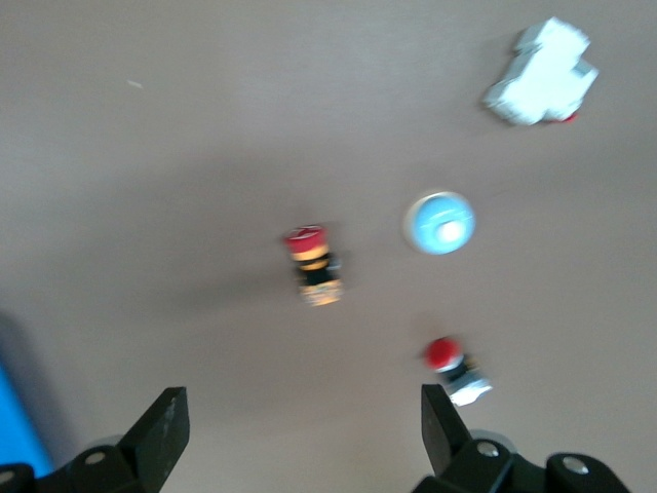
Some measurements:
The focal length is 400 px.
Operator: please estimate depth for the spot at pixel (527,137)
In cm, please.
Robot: Maybe 39.4 centimetres.
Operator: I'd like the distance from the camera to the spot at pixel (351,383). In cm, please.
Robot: Approximately 46.7 centimetres.
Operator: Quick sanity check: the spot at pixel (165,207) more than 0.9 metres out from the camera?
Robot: nope
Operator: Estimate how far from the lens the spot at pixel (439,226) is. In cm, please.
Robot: Depth: 37.9 centimetres.
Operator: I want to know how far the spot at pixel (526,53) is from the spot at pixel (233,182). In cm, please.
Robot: roughly 29.4 centimetres
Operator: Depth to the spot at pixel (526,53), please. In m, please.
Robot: The depth is 0.354 metres.
